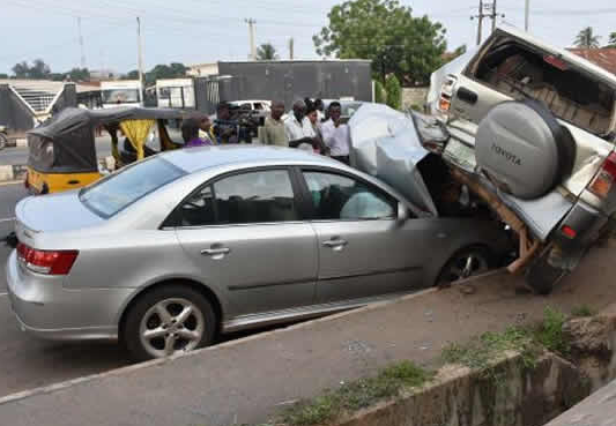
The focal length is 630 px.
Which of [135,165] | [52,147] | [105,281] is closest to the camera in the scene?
[105,281]

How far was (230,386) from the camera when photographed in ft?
11.5

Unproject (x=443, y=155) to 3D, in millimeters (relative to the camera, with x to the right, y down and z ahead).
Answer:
(1118, -478, 5172)

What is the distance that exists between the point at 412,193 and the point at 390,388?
2194mm

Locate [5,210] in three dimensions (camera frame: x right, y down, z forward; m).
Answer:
(-4.81, -0.04, 10.17)

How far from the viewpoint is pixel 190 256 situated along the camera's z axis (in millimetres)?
4187

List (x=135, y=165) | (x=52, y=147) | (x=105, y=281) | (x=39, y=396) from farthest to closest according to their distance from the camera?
(x=52, y=147) → (x=135, y=165) → (x=105, y=281) → (x=39, y=396)

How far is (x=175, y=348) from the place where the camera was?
14.0 feet

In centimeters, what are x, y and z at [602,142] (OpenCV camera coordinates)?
(219, -52, 460)

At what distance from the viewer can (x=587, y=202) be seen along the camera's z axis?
4.47m

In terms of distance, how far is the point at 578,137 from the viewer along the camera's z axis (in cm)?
465

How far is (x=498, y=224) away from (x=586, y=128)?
1.17 meters

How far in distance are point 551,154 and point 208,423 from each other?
9.69ft

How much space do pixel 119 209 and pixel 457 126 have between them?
2.90 metres

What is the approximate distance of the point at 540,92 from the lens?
5.97m

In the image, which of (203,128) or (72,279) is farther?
(203,128)

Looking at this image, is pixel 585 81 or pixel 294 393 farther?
pixel 585 81

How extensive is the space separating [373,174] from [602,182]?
2.06 meters

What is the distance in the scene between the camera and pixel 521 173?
458cm

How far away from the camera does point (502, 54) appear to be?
553 centimetres

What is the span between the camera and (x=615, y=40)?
6711 cm

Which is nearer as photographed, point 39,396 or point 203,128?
point 39,396

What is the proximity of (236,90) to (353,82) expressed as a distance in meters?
4.76
